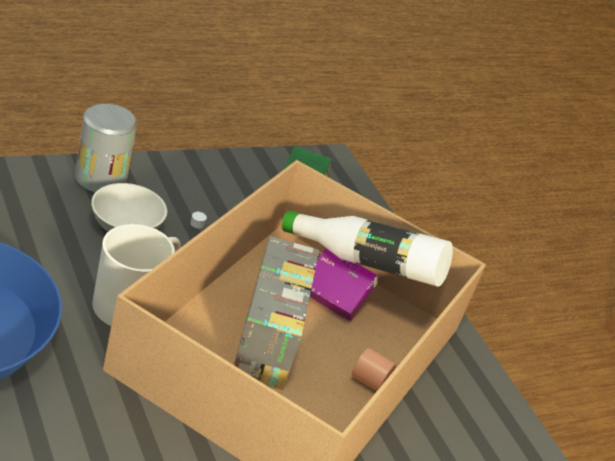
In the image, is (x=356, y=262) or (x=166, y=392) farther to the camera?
(x=356, y=262)

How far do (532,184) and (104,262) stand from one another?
2.60m

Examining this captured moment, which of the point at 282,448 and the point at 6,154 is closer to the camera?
the point at 282,448

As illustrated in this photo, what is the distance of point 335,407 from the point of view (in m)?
1.34

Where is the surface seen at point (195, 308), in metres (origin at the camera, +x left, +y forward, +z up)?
(0.144, 1.417, -0.101)

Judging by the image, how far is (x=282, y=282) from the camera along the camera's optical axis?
134.9 cm

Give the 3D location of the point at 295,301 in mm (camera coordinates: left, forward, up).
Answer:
(15, 1328, -85)

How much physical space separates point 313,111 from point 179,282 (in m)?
2.42

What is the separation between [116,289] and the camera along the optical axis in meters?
1.32

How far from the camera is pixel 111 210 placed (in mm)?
1524

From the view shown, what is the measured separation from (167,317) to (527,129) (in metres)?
2.83

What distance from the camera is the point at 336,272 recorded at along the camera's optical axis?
4.835ft

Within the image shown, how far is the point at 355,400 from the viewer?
1358 mm

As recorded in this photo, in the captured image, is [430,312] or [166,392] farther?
[430,312]

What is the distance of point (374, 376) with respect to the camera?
1.36 meters

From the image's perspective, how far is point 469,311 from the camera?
10.128 feet

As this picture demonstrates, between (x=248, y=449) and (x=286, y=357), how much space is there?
0.13 metres
